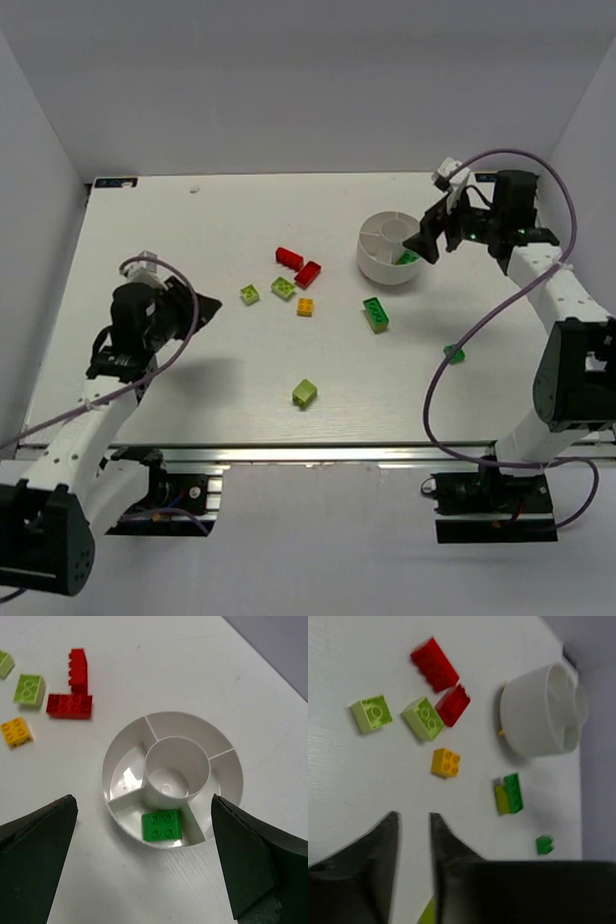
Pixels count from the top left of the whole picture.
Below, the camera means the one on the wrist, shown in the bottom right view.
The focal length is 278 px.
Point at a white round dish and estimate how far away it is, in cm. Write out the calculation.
Pixel: (535, 714)
Edges: (537, 668), (550, 755)
Size in pixels = √((550 - 537)² + (755 - 668)²) = 88 px
Real size ≈ 13.8 cm
Depth = focal length × real size / size in pixels = 278 × 13.8 / 88 = 43.6 cm
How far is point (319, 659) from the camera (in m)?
0.271
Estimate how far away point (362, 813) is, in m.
0.296
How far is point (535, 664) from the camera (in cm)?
60.4
